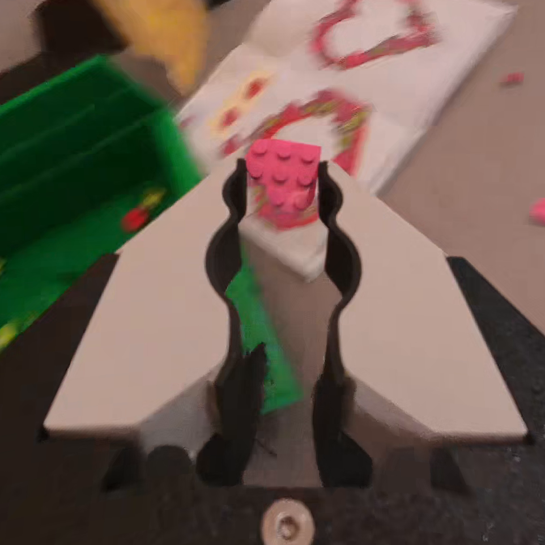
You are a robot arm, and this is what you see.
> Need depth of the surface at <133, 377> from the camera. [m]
Approx. 0.073 m
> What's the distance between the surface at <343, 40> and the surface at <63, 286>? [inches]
Approx. 10.7 in
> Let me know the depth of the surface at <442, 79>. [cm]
Approx. 29.6 cm
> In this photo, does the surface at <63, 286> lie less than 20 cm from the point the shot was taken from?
No
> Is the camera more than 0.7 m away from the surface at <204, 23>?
No
